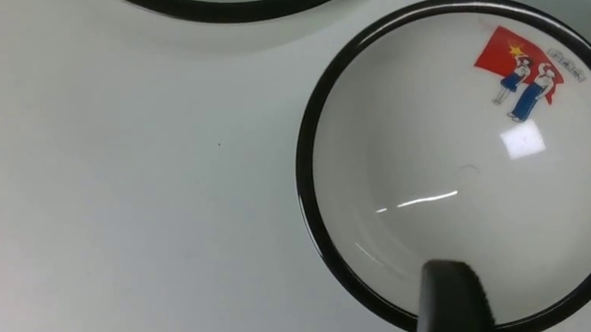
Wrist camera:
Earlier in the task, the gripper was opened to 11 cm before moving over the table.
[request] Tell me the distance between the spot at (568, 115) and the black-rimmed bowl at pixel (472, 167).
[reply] 4 centimeters
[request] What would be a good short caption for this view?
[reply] White dish with a dark rim, from above
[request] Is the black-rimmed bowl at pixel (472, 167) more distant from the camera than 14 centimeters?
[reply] Yes
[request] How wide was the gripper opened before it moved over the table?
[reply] The gripper was opened to 11 cm.
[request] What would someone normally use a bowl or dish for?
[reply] It is normally used to hold or serve food.
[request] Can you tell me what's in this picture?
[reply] A white, black-rimmed dish with a small red flag and two saluting figures printed on it sits on a pale surface, with part of another dark rim at the top and a blurry dark shape at the bottom.
